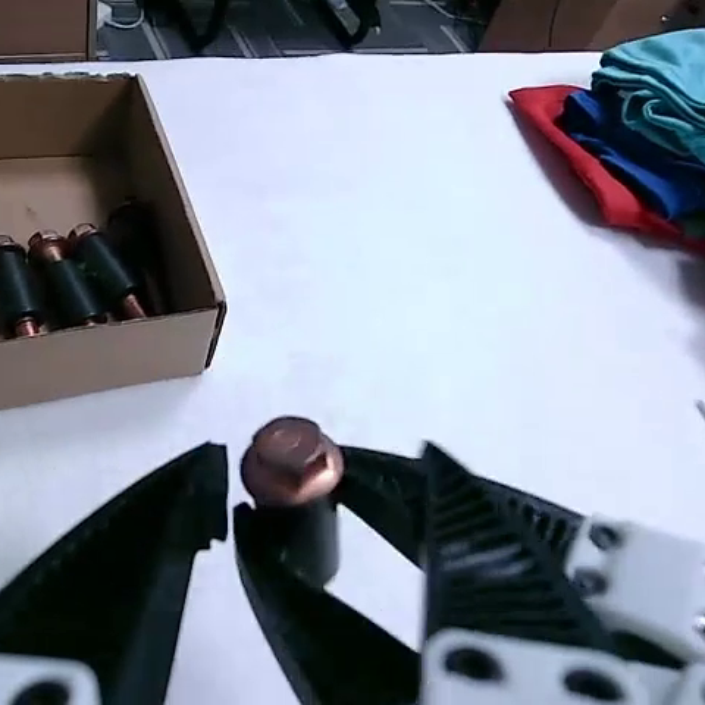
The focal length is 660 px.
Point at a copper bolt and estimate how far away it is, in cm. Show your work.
Position in the image: (294, 466)
Edges: (256, 500), (322, 433)
Size in the image = √((322 - 256)² + (500 - 433)²) = 94 px
True size ≈ 1.9 cm
Distance from the camera = focal length · true size / size in the image = 660 · 1.9 / 94 = 13.3 cm
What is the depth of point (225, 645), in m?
0.248
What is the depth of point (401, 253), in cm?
38.7
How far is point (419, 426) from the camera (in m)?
0.322
